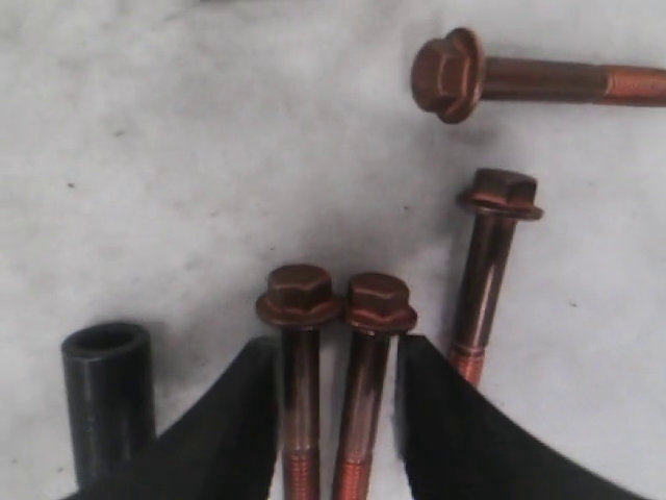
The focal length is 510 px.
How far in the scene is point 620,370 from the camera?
0.165 meters

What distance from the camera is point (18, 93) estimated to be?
0.106 meters

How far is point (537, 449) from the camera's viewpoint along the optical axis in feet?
0.235

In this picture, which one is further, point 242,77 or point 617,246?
point 617,246

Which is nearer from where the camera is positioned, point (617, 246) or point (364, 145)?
point (364, 145)

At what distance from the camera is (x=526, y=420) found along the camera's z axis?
15.9 centimetres

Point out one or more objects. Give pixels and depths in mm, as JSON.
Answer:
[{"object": "loose sleeve", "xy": [105, 386], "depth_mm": 108}, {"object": "white cloth", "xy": [157, 156], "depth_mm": 115}]

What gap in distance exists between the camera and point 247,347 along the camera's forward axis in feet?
0.353

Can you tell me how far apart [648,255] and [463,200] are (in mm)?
72

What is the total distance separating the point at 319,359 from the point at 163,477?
0.071 metres

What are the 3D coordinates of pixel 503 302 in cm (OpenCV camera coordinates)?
(4.8, 2.1, 14.8)

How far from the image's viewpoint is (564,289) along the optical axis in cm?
15.2

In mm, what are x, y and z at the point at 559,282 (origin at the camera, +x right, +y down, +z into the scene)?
(66, 16, 151)

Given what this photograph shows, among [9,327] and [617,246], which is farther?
[617,246]

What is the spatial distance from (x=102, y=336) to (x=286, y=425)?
46 mm

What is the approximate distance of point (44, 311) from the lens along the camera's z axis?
0.116m

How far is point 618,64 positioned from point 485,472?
120mm

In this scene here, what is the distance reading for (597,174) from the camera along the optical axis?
14.6 cm
